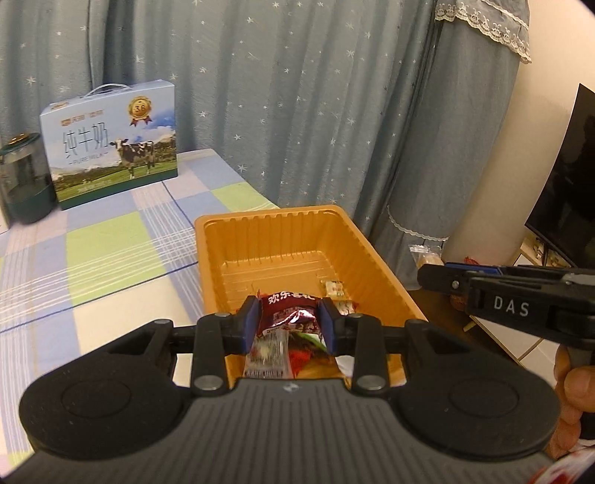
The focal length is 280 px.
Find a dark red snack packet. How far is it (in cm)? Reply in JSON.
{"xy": [286, 309], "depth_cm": 14.7}
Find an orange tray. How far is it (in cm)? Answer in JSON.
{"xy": [282, 249], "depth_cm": 40.5}
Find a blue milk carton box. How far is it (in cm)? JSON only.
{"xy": [112, 142], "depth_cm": 42.5}
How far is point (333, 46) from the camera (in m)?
0.82
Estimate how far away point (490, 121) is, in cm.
85.0
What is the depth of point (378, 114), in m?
0.99
